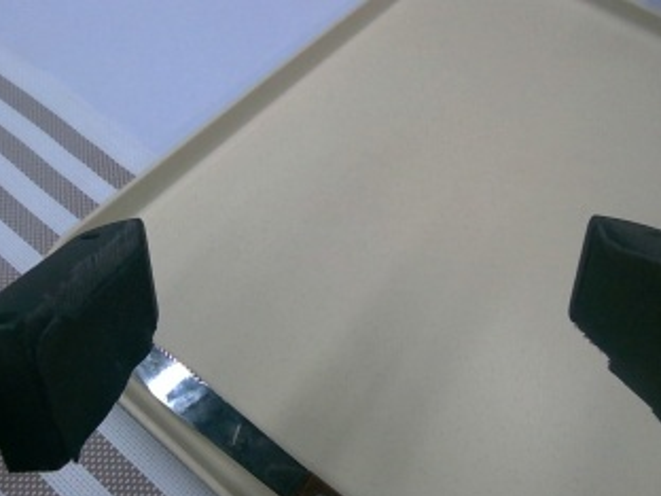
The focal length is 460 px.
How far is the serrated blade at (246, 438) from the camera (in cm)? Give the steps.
Real size ≈ 1.4 cm
Opposite edges: (232, 456), (256, 427)
Apparent size = sqrt((256 - 232)^2 + (456 - 427)^2) = 38 px
Distance = focal length * real size / apparent size = 460 * 1.4 / 38 = 16.9 cm
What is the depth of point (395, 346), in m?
0.20
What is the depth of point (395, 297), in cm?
21.2
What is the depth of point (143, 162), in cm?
24.2
